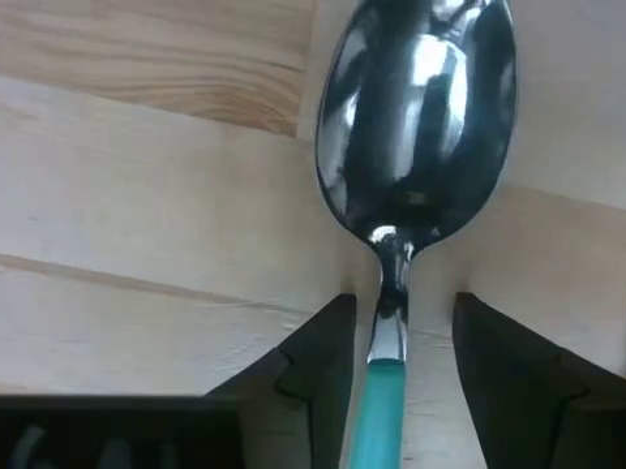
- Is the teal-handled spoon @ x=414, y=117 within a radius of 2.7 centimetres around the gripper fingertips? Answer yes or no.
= No
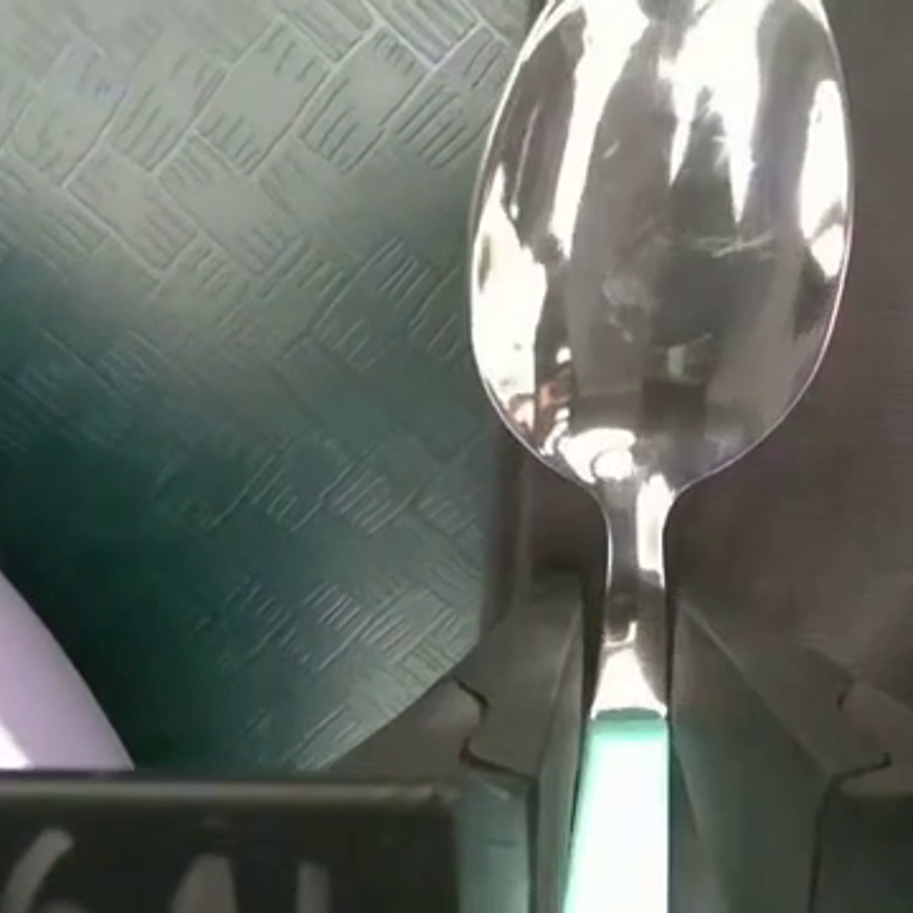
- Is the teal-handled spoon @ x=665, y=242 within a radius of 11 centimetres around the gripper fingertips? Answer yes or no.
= Yes
